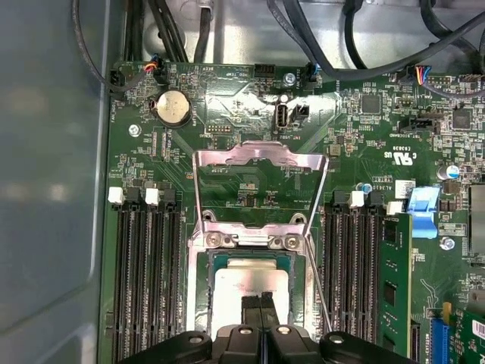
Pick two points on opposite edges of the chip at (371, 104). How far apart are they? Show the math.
Actual span ≈ 1.2 cm
Edges: (361, 104), (380, 104)
Span in pixels = 380 − 361 = 19 px
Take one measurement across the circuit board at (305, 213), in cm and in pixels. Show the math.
Actual span ≈ 22.4 cm
Edges: (105, 213), (469, 213)
Span in pixels = 469 − 105 = 364 px
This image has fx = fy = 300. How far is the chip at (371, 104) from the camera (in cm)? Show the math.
Distance = focal length × actual span / span in pixels = 300 × 1.2 / 19 = 18.9 cm
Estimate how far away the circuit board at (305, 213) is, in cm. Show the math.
Distance = focal length × actual span / span in pixels = 300 × 22.4 / 364 = 18.5 cm
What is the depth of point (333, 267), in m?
0.180
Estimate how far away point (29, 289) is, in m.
0.121
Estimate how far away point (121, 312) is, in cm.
17.8
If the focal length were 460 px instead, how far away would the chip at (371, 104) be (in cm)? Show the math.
Distance = focal length × actual span / span in pixels = 460 × 1.2 / 19 = 29.1 cm
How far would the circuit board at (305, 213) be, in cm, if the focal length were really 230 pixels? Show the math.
Distance = focal length × actual span / span in pixels = 230 × 22.4 / 364 = 14.2 cm
